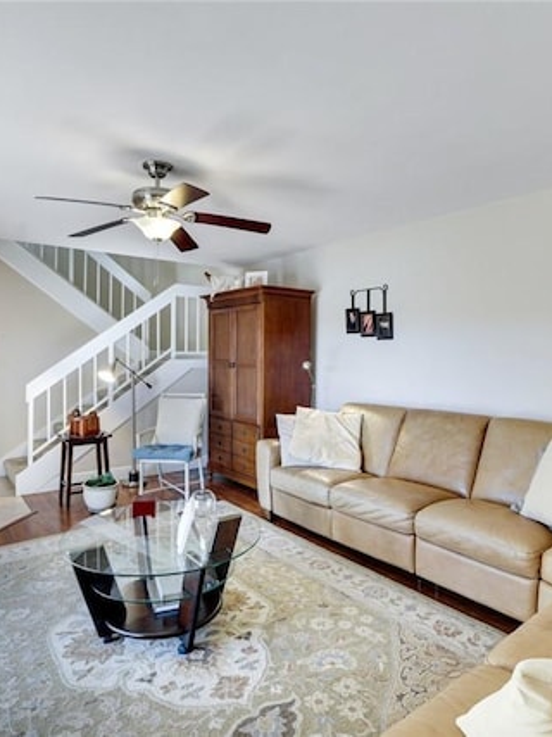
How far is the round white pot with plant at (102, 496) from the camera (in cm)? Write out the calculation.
Opposite edges: (100, 475), (100, 513)
Physical size ≈ 31.2 cm
Size in the image = 513 - 475 = 38 px
Focal length ≈ 490 px
Distance from the camera = focal length × physical size / size in the image = 490 × 31.2 / 38 = 402.3 cm
